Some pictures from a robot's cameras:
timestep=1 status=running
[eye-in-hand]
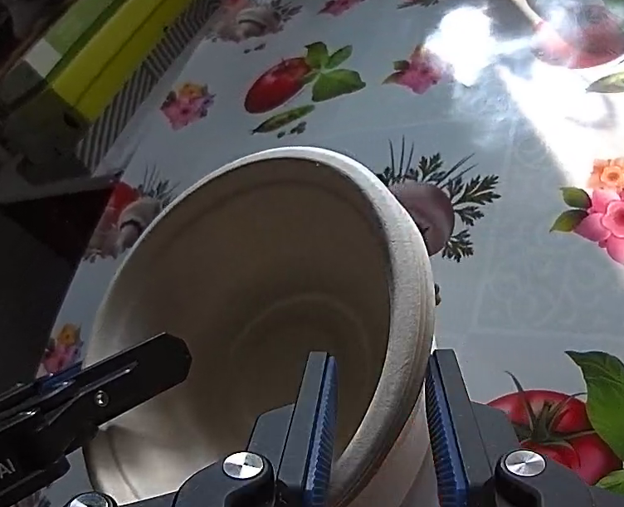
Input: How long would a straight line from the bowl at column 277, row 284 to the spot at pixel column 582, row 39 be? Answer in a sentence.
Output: I get 9.2 inches.
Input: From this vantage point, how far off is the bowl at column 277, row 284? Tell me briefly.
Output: Roughly 7.6 inches from the viewpoint.
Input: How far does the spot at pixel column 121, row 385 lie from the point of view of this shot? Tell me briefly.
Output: Looks like 6.1 inches.
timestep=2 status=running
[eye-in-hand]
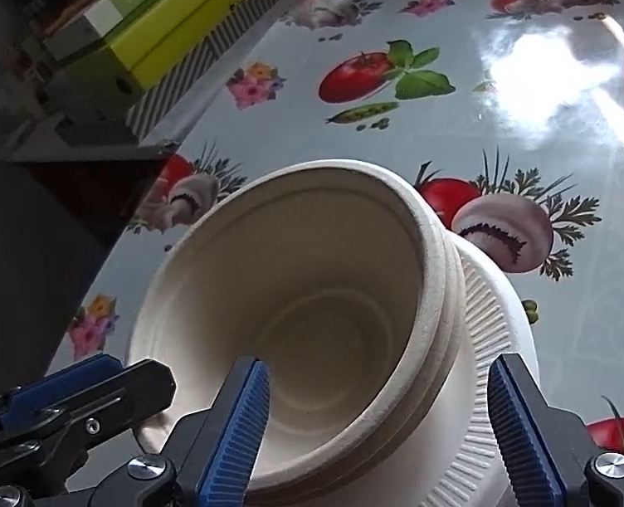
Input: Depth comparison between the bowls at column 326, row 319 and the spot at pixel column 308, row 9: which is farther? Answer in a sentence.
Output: The spot at pixel column 308, row 9 is further.
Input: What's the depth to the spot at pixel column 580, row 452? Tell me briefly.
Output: Maybe 3.1 inches.
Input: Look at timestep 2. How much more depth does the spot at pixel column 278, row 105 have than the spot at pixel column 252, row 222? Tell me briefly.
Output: 8.1 inches.
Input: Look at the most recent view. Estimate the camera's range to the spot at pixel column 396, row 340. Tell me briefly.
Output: 7.4 inches from the camera.
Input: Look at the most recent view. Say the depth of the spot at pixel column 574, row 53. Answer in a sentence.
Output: I'd estimate 11.5 inches.
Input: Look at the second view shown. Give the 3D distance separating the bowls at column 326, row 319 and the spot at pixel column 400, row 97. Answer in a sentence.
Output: It comes to 7.9 inches.
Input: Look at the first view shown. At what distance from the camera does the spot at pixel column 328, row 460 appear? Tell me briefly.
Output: About 3.5 inches from the camera.
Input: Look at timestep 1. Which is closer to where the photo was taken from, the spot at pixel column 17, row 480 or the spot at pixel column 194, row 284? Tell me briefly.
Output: The spot at pixel column 17, row 480, it seems.
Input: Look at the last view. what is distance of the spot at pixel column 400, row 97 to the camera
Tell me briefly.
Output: Depth: 13.7 inches.
